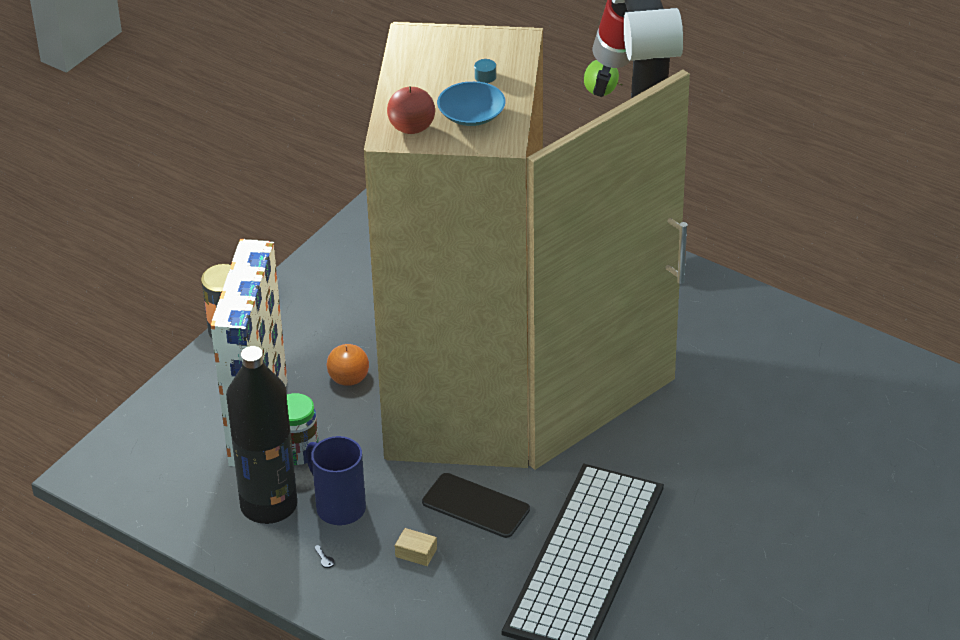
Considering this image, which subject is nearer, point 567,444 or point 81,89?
point 567,444

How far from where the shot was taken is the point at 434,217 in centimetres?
337.1

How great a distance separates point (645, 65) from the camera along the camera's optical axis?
3.643 metres

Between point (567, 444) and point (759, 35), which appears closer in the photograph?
point (567, 444)

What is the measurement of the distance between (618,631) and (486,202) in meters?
0.651

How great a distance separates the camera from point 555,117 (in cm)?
560.6

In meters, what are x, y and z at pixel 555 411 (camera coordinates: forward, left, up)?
(3.639, -0.115, -0.139)

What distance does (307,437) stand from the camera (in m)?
3.666

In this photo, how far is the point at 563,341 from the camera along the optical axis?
355.6cm

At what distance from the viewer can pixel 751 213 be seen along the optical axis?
209.87 inches

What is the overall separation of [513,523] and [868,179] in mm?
2095

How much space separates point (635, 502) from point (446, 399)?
1.069 feet

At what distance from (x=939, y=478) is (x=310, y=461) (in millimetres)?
963

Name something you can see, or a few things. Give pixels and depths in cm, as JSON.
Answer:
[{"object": "cylinder", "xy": [485, 70], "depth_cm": 340.3}, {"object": "keyboard", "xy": [584, 557], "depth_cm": 352.8}]

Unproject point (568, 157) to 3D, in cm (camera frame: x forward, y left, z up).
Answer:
(332.9, -12.3, 22.7)

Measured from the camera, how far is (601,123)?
3.341 metres

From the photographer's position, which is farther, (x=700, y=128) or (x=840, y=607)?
(x=700, y=128)

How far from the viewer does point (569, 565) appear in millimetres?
3517
